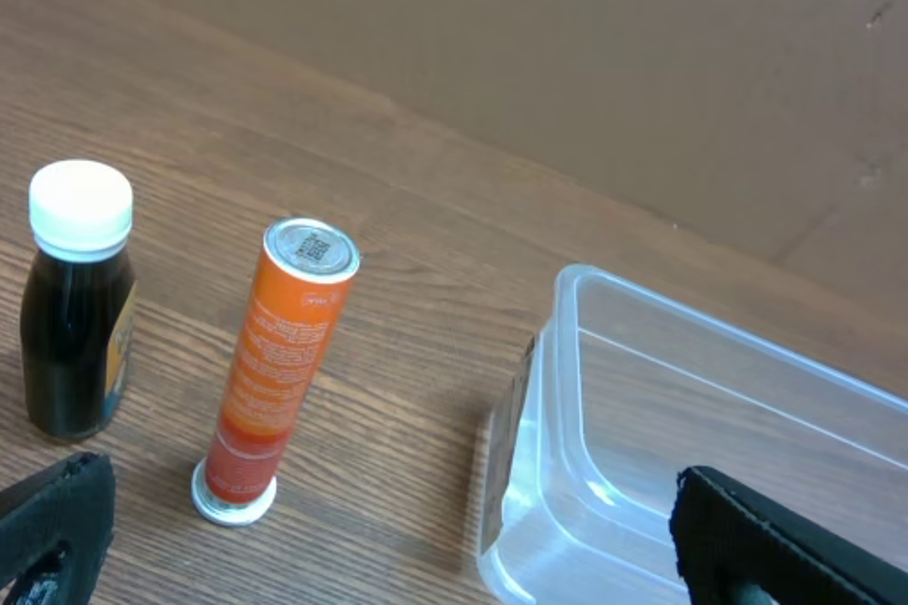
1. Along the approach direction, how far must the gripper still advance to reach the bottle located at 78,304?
Roughly 3.8 in
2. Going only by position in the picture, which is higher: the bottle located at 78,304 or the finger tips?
The bottle located at 78,304
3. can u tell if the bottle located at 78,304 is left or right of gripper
Left
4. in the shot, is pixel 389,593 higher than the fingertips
No
